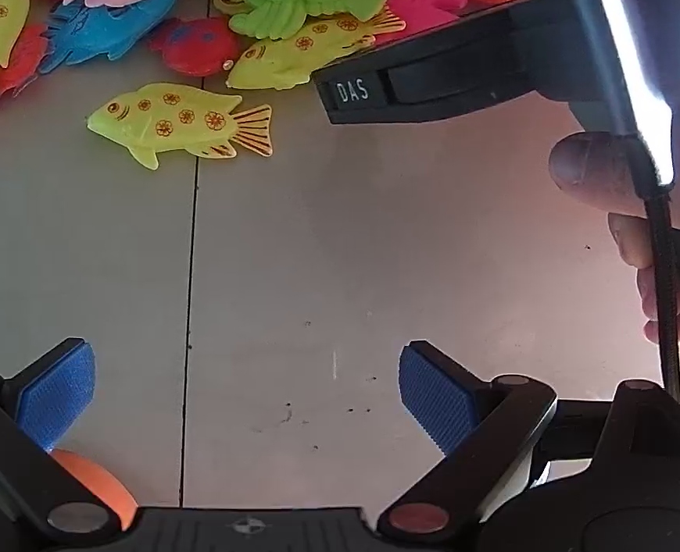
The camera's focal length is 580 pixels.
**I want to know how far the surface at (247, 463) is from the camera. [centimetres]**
It's 22.2 centimetres away.

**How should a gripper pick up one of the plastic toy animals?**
Gently, around its body

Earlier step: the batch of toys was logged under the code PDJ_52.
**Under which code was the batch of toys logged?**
The batch of toys was logged under the code PDJ_52.

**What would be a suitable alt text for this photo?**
A gripper with blue pads reaches over a pale surface towards colourful plastic sea creatures.

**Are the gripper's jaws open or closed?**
The gripper's jaws are open.

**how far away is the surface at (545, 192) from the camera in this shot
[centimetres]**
I'd say 25.1 centimetres.

